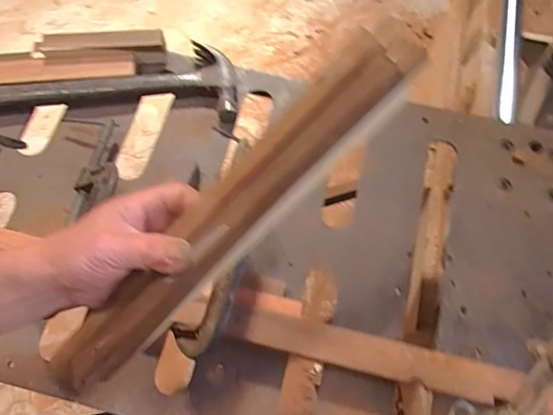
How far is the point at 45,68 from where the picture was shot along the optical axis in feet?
2.219

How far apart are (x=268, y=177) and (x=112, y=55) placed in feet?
1.562

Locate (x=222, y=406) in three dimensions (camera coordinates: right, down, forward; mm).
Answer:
(-61, 228, 528)

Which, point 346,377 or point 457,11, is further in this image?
point 457,11

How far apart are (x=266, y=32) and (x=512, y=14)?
1.083 m

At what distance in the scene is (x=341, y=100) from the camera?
0.963 feet

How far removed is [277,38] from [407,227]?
4.572 ft

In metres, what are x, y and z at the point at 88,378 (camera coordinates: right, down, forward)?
(-0.151, 0.137, 0.367)

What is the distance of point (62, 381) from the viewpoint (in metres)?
0.532

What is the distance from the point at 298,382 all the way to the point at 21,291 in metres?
0.318

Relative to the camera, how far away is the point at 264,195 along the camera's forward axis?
1.032 ft

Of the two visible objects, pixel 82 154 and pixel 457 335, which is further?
pixel 82 154

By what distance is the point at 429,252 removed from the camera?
867 millimetres

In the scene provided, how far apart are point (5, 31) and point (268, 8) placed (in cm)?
98.9

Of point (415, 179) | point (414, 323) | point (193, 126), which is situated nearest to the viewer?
point (415, 179)

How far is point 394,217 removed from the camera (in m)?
0.608

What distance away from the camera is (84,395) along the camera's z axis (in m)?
0.516

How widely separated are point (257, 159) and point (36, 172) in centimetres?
44.3

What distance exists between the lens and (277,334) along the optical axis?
51.9 centimetres

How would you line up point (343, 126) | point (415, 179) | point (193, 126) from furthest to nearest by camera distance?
point (193, 126) > point (415, 179) > point (343, 126)

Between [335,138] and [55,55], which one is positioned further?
[55,55]

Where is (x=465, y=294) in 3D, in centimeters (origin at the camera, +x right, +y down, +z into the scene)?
(23.7, 10.9, 59.1)

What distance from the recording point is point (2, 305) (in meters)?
0.340
